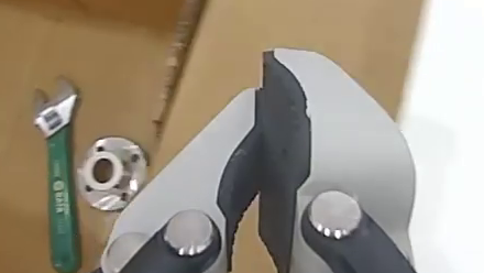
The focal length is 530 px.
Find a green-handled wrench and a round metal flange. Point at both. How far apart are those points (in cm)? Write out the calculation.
Green-handled wrench: pixel (58, 182), depth ≈ 40.7 cm
Round metal flange: pixel (108, 173), depth ≈ 41.1 cm
Offset across the image ≈ 3.7 cm
Depth offset = 41.1 - 40.7 = 0.4 cm
Straight-line distance = sqrt(offset across the image^2 + depth offset^2) = sqrt(3.7^2 + 0.4^2) = 3.7 cm
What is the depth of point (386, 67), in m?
0.194
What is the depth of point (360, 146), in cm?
10.0
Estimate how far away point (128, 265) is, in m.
0.082
